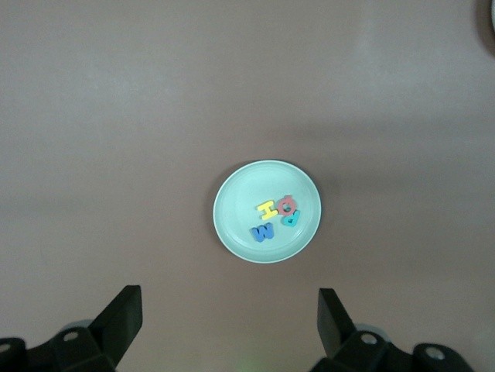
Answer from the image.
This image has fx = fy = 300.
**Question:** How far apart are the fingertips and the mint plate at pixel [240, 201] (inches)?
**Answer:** 15.8 inches.

